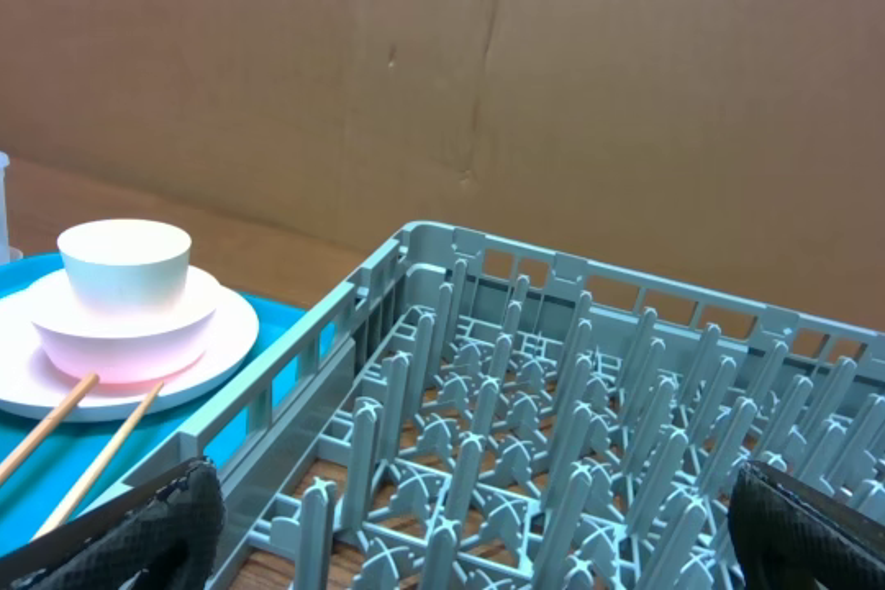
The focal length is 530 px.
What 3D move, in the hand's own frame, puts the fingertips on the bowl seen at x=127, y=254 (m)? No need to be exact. Measured from the fingertips in the gripper's own frame, the bowl seen at x=127, y=254 lies 0.23 m to the left, 0.05 m down and 0.25 m forward.
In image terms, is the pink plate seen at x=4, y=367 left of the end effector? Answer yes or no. yes
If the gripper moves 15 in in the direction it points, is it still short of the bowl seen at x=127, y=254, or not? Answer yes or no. no
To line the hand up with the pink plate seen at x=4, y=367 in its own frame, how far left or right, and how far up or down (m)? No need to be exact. Move 0.30 m to the left and 0.11 m down.
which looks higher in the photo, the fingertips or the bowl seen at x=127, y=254 The bowl seen at x=127, y=254 is higher in the photo.
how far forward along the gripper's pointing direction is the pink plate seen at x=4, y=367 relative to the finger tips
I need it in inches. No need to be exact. The pink plate seen at x=4, y=367: 8 in.
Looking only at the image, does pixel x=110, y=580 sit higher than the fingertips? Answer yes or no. No.
